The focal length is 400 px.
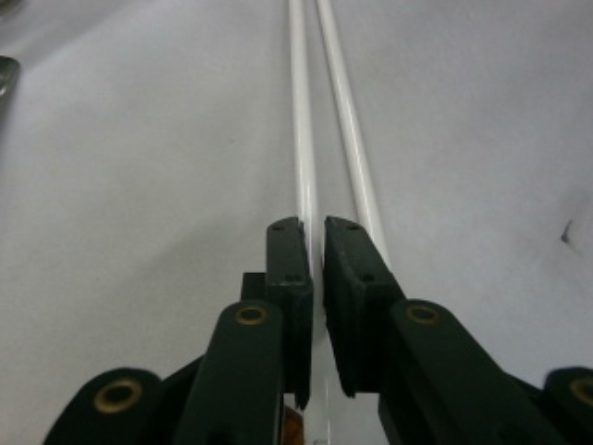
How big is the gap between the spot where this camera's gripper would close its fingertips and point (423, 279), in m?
0.045

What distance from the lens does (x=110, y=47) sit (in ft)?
0.465

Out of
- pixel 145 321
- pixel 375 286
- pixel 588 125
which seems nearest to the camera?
pixel 375 286

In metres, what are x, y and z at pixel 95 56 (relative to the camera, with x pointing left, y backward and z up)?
(0.072, -0.140, 0.059)

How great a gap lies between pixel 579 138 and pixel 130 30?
177mm

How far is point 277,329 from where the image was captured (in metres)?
0.066

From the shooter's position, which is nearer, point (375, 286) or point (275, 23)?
point (375, 286)

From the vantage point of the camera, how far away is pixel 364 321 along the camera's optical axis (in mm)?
74

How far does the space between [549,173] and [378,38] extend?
8.3 cm

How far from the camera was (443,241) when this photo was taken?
141mm

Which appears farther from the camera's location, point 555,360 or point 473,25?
point 473,25

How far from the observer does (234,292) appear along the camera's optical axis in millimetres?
126

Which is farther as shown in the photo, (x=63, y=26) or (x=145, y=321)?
(x=63, y=26)

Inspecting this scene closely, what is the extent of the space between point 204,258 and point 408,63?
0.356 feet

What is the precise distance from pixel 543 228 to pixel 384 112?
71mm

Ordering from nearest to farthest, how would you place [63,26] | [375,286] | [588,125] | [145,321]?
1. [375,286]
2. [145,321]
3. [63,26]
4. [588,125]

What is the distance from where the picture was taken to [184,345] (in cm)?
11.9

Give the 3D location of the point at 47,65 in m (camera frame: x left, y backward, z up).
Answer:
(0.087, -0.136, 0.055)

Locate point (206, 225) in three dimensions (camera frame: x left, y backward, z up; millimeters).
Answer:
(29, -130, -1)

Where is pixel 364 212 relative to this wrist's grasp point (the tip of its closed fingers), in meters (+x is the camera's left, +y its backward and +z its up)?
(-0.018, -0.025, 0.011)

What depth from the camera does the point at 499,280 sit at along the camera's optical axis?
5.52 inches

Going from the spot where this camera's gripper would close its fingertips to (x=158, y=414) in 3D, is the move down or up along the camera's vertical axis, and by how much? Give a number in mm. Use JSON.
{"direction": "down", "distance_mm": 19}

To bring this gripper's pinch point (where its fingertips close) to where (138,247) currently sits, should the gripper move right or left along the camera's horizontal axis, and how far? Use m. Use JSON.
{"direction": "left", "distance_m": 0.055}

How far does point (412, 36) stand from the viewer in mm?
163

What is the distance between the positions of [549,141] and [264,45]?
0.381 feet

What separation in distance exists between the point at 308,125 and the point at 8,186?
3.99 inches

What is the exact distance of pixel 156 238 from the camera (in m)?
0.126
